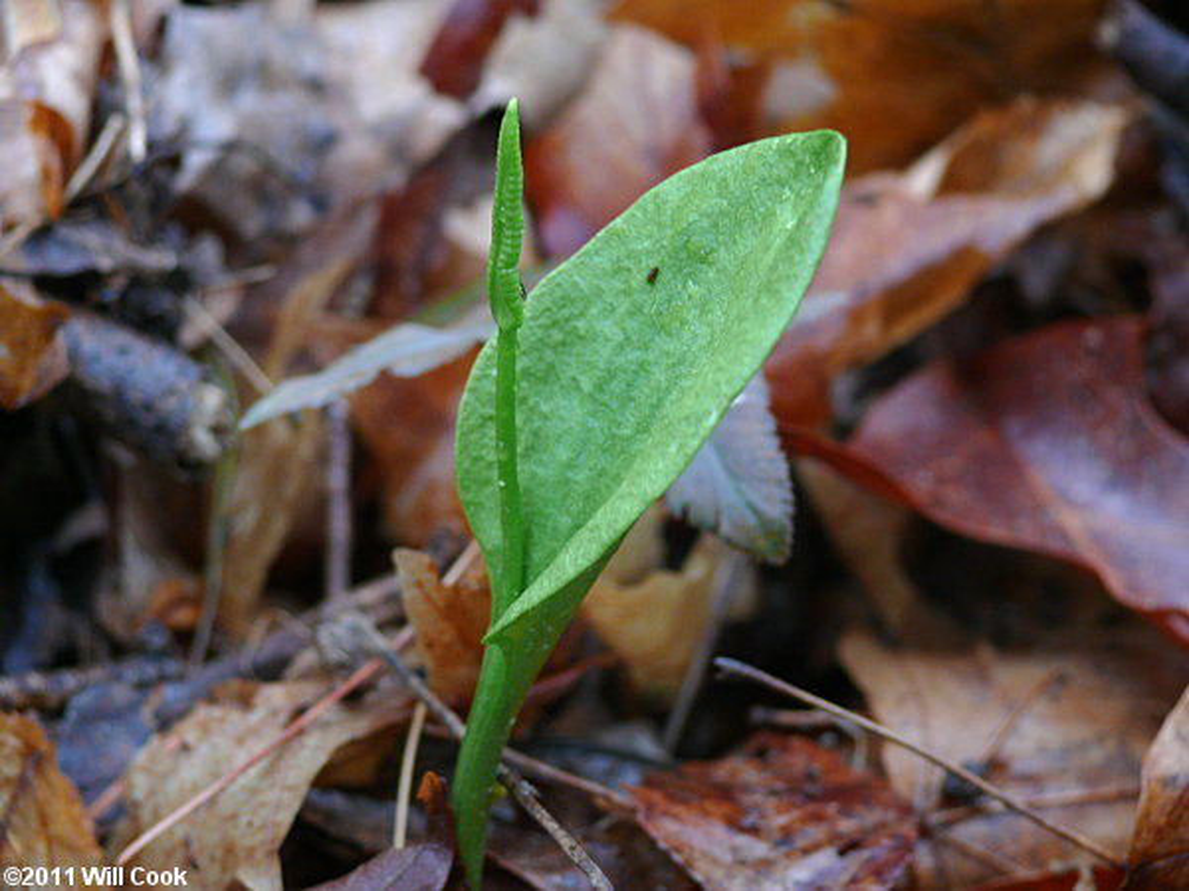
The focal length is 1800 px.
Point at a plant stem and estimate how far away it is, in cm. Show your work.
Position in the image: (508, 470)
Opposite edges: (504, 329), (510, 602)
Size in the image = sqrt((510 - 504)^2 + (602 - 329)^2) = 273 px
True size ≈ 3.0 cm
Depth = focal length * true size / size in the image = 1800 * 3.0 / 273 = 19.8 cm
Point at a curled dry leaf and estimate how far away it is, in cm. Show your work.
Position in the image: (936, 238)
Opposite edges: (769, 381), (1094, 103)
Size in the image = sqrt((1094 - 769)^2 + (381 - 103)^2) = 428 px
True size ≈ 7.8 cm
Depth = focal length * true size / size in the image = 1800 * 7.8 / 428 = 32.8 cm
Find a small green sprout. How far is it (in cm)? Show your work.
Position in the image: (613, 391)
Opposite edges: (470, 884), (761, 141)
Size in the image = sqrt((761 - 470)^2 + (884 - 141)^2) = 798 px
True size ≈ 8.8 cm
Depth = focal length * true size / size in the image = 1800 * 8.8 / 798 = 19.8 cm
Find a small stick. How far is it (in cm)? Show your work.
Position in the image: (916, 749)
Opposite edges: (718, 658), (1118, 860)
Size in the image = sqrt((1118 - 718)^2 + (860 - 658)^2) = 448 px
True size ≈ 5.9 cm
Depth = focal length * true size / size in the image = 1800 * 5.9 / 448 = 23.7 cm
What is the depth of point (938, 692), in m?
0.286
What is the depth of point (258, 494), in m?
0.305
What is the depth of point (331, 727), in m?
0.246
